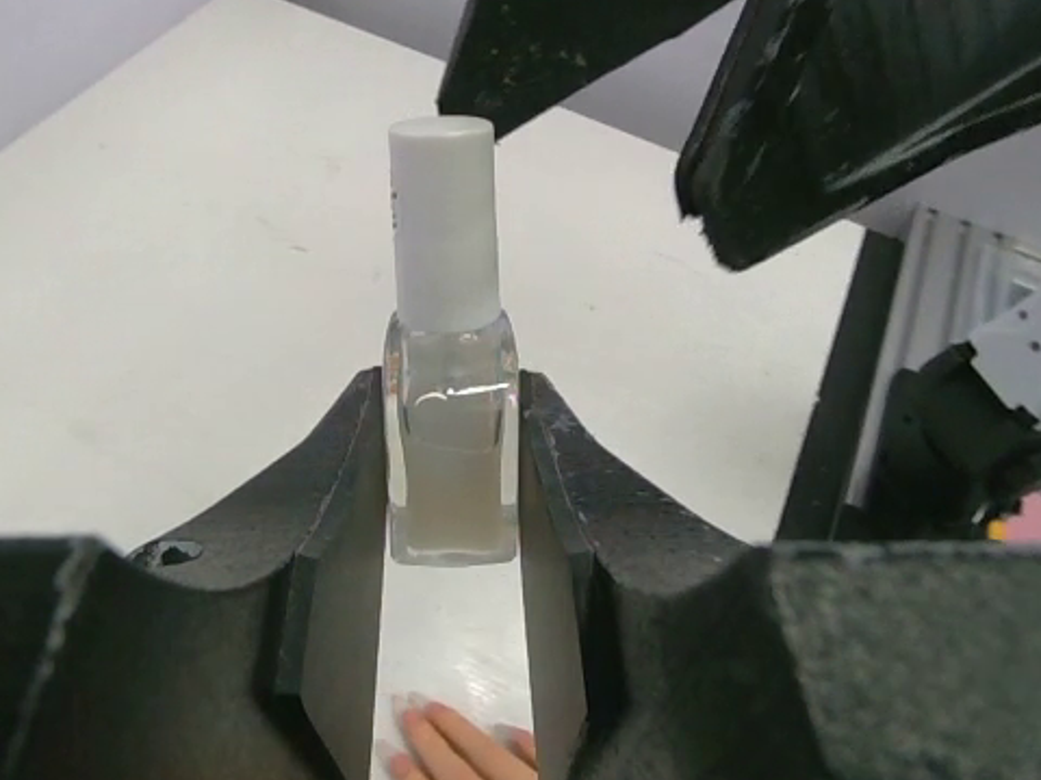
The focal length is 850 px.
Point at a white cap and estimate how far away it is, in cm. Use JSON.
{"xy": [443, 154], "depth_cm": 11.9}
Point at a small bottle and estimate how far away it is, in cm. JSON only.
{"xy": [447, 354], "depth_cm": 12.3}
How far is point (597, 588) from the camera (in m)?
0.066
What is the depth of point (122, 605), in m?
0.036
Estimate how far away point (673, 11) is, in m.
0.161
